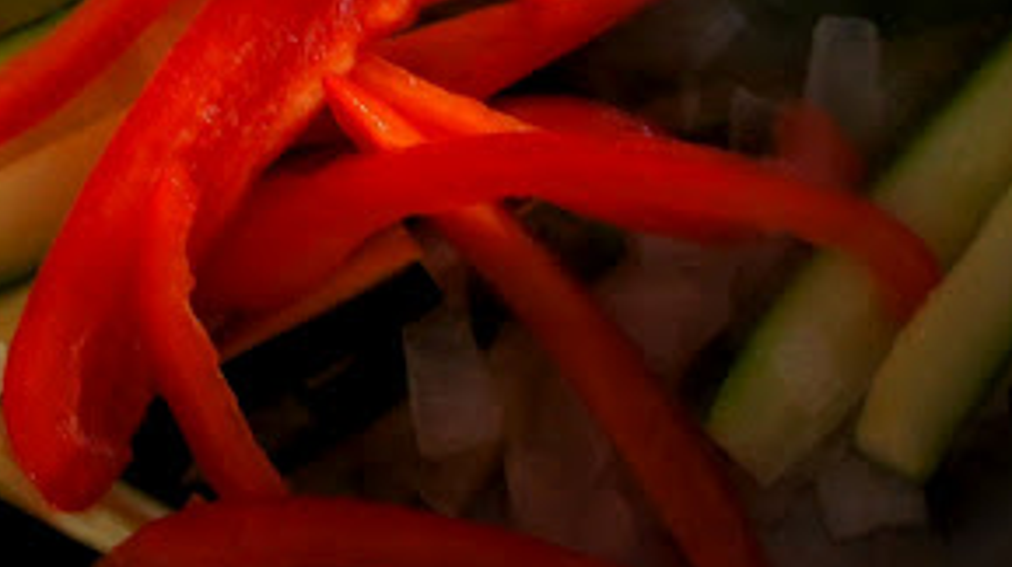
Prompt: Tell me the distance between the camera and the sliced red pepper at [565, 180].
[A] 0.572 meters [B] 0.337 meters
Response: [B]

